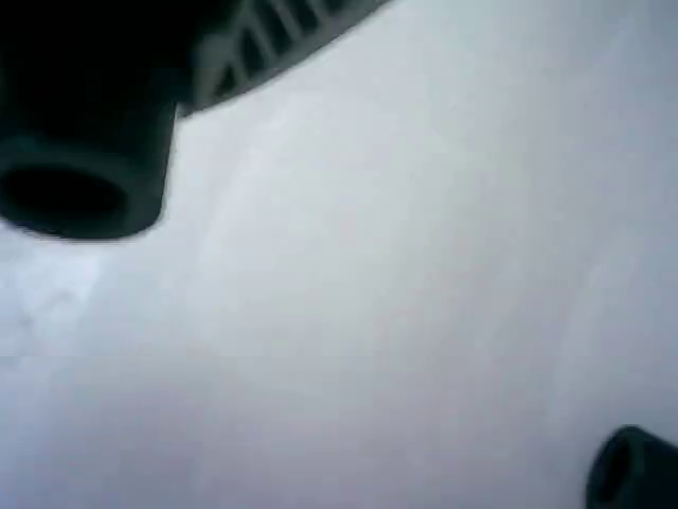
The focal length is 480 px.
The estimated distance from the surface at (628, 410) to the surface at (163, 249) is 8.8 inches.
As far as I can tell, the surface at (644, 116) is 8.2 inches from the camera.
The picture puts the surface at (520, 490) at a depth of 8.9 inches.
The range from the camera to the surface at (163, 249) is 7.9 inches.
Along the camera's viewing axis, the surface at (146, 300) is 8.0 inches out.
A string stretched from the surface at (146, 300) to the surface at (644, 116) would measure 9.0 inches.
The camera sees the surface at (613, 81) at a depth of 8.0 inches.
